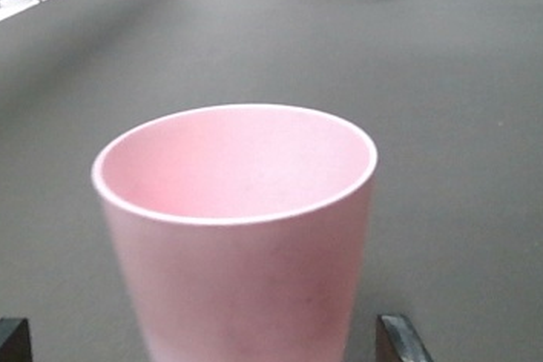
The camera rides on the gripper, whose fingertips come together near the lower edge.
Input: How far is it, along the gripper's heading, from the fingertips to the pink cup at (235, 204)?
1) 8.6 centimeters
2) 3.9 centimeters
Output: 2
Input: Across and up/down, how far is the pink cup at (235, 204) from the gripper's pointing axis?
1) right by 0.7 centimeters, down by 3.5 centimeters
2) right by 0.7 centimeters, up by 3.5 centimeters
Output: 2
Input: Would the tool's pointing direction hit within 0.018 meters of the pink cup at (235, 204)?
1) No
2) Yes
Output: 1
